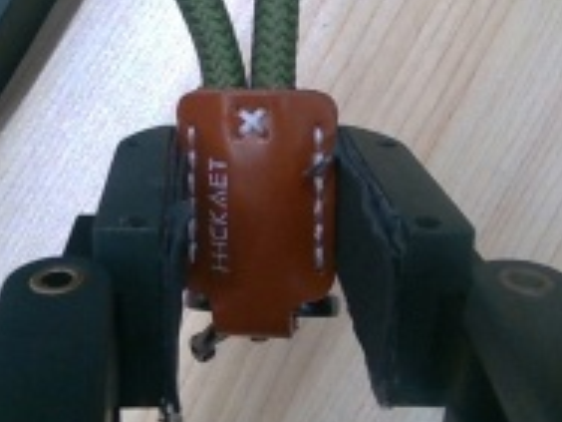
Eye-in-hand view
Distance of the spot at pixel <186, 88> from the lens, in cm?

~20.3 cm

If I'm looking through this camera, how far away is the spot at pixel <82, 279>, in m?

~0.074 m

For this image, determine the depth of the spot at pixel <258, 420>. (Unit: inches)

~8.1 in

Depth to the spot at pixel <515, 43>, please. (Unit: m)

~0.210 m

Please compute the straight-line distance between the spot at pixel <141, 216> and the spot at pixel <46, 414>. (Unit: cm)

~3.0 cm

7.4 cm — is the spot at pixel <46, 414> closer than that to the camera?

yep

